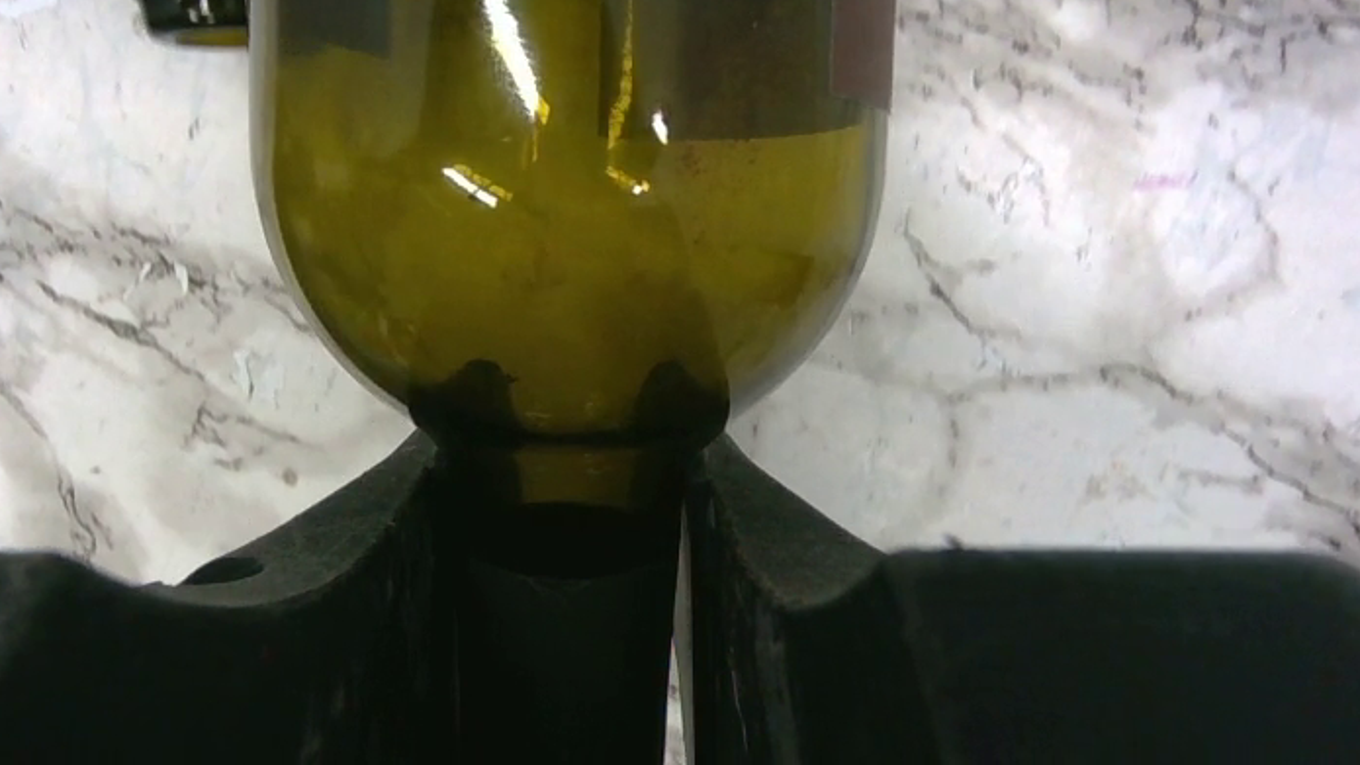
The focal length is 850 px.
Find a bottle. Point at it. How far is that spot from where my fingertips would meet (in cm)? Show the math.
Where the fingertips would meet: pixel (583, 408), depth ≈ 14.9 cm
Bottle: pixel (576, 6), depth ≈ 8.5 cm
Forward = object depth − fingertip depth = 8.5 − 14.9 = -6.4 cm
Right of the fingertips ≈ 0.2 cm
Down from the fingertips ≈ -4.8 cm
Total distance = √(forward² + right² + down²) = √((-6.4)² + 0.2² + (-4.8)²) = 8.0 cm
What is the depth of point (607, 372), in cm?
9.3
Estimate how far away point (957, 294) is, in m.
0.172
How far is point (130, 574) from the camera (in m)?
0.219
